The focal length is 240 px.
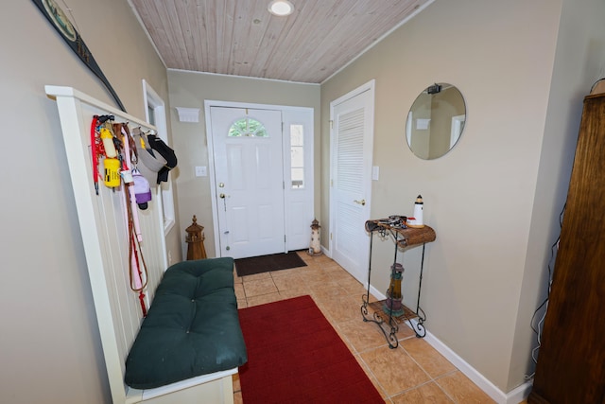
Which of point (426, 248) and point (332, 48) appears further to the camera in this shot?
point (332, 48)

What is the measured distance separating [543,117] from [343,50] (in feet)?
5.95

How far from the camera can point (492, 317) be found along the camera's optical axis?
4.66ft

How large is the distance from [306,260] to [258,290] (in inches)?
37.7

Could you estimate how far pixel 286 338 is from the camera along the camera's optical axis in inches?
76.3

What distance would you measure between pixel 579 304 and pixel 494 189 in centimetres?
65

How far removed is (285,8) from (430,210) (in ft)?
5.83

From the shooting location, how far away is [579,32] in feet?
3.75

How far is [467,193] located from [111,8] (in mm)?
2330

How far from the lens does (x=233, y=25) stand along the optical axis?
6.23 feet

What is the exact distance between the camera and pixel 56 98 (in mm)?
760

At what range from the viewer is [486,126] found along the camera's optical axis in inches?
54.3

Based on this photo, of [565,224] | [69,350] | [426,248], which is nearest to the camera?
[69,350]

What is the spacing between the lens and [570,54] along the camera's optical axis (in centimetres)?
114

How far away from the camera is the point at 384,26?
199cm

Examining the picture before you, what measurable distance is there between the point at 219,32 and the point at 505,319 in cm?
285

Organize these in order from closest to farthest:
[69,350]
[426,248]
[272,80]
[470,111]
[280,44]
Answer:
[69,350] < [470,111] < [426,248] < [280,44] < [272,80]

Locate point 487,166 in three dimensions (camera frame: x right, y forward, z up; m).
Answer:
(1.07, 1.39, 0.20)

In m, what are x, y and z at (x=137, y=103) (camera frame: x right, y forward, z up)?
(-1.19, 1.74, 0.71)

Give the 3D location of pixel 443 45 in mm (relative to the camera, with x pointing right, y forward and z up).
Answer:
(941, 1603, 1038)

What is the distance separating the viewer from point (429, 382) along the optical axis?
1549 mm

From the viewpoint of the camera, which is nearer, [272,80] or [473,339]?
[473,339]

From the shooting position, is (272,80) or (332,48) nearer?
(332,48)
